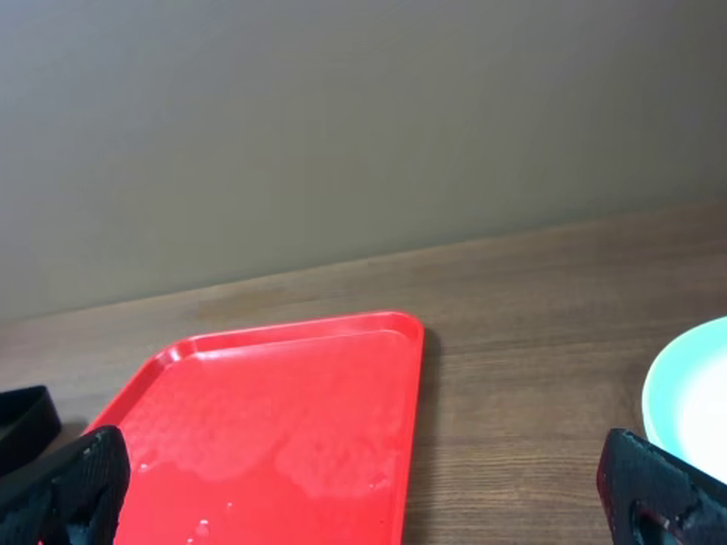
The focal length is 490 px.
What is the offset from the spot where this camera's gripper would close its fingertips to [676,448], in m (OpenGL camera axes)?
(0.178, -0.066, -0.182)

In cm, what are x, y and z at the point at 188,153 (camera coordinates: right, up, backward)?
(-22.6, 15.4, -63.4)

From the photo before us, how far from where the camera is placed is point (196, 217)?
2.218 feet

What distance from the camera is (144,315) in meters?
0.682

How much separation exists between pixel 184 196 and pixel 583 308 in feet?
1.682

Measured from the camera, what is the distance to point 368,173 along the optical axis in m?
0.616

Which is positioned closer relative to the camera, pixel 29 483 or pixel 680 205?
pixel 29 483

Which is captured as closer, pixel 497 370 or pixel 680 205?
pixel 497 370

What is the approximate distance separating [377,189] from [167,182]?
0.930 feet

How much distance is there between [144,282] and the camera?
73.8cm

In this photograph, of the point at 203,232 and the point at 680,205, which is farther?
the point at 203,232

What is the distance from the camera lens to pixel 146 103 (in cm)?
61.0

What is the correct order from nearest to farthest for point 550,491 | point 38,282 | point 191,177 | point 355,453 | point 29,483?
point 29,483 < point 550,491 < point 355,453 < point 191,177 < point 38,282

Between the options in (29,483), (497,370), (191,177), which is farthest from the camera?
(191,177)

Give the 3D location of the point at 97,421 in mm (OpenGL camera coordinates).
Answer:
(-243, -136, -446)

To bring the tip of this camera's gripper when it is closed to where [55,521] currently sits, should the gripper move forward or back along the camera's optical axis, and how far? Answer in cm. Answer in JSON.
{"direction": "back", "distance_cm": 2.1}

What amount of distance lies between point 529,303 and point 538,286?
30 mm

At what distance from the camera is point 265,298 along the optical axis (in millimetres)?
621

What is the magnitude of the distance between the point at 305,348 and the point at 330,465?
15.9cm

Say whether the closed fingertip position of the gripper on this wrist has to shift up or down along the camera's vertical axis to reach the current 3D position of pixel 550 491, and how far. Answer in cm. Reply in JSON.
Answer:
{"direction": "down", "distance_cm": 9.1}

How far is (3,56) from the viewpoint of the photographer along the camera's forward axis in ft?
1.984

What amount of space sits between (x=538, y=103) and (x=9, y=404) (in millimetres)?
641

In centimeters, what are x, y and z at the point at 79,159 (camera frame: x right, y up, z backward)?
(-38.3, 15.2, -65.7)

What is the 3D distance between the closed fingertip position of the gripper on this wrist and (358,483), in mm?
250

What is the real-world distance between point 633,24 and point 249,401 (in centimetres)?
53.7

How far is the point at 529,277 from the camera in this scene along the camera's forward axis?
0.497 meters

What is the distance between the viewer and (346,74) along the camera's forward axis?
56.5 cm
